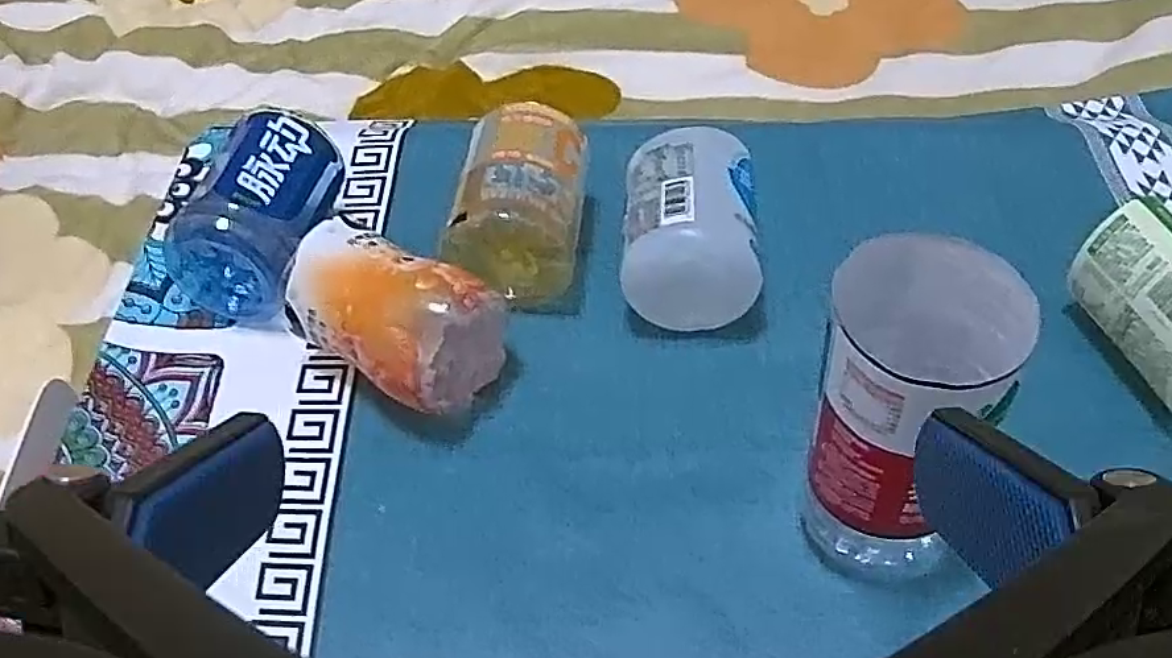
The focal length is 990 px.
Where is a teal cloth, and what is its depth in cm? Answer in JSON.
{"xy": [619, 550], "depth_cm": 34.9}
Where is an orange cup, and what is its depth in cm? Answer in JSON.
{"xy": [408, 326], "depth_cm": 36.4}
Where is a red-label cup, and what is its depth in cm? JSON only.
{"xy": [896, 405], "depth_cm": 26.5}
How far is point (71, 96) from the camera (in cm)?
88.1
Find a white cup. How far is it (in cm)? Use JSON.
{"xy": [692, 227], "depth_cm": 39.1}
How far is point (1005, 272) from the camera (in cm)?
28.1
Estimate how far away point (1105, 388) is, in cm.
38.9
